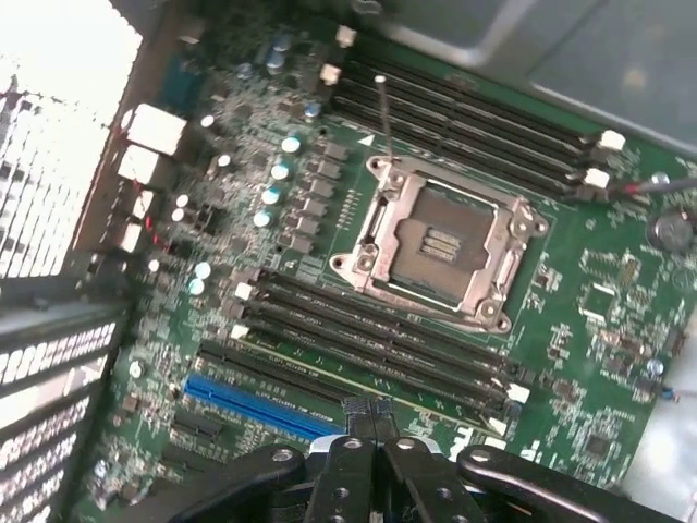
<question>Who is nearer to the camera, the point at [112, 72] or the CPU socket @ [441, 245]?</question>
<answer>the point at [112, 72]</answer>
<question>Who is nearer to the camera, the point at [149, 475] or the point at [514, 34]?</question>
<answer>the point at [514, 34]</answer>
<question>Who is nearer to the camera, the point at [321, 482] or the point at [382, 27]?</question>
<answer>the point at [321, 482]</answer>
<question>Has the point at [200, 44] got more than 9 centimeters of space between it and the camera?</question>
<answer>yep</answer>
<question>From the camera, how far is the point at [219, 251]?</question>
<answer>23.1 centimeters</answer>
